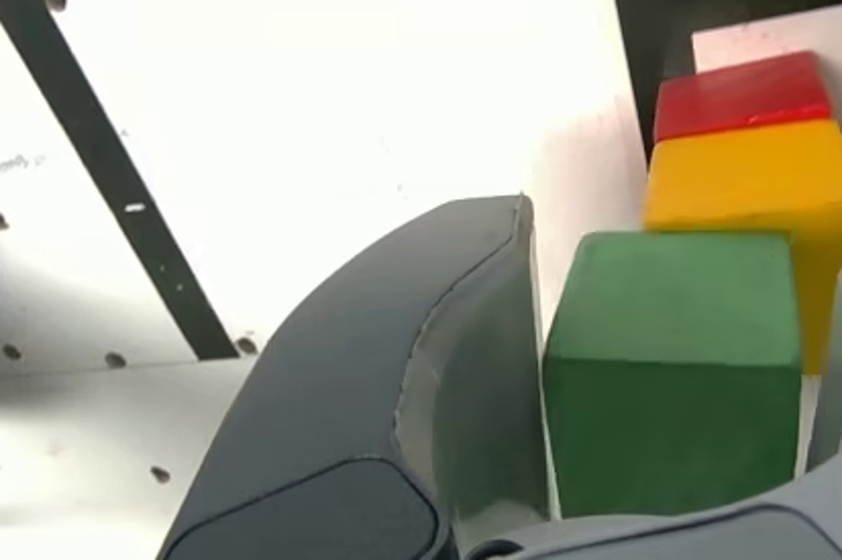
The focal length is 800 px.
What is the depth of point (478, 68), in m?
0.227
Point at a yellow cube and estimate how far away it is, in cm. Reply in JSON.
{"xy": [755, 176], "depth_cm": 16.1}
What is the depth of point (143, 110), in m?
0.257
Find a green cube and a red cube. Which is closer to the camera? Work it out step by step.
Green cube: pixel (671, 367), depth ≈ 11.5 cm
Red cube: pixel (747, 94), depth ≈ 19.4 cm
Depths: 11.5 < 19.4
Closer: green cube
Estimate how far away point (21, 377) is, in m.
0.345
